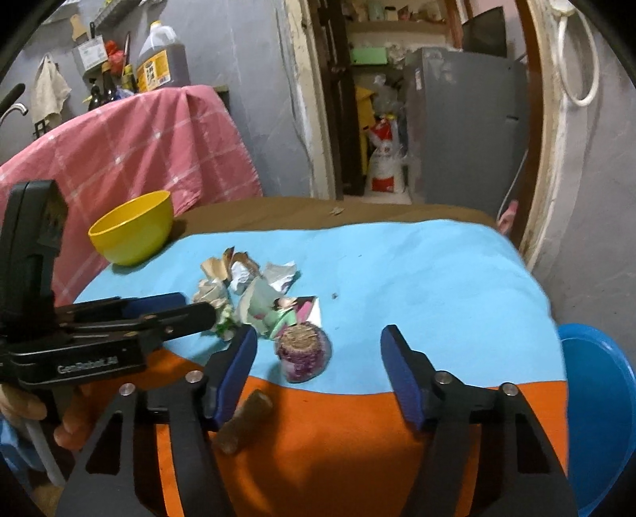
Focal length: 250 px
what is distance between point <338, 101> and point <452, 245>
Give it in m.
approx. 1.364 metres
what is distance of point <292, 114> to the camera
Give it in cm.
approx. 56.5 centimetres
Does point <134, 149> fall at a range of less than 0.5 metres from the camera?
yes
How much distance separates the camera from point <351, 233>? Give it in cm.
approx. 21.5 centimetres
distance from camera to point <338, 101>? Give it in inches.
approx. 46.0 inches
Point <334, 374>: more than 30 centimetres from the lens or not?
no
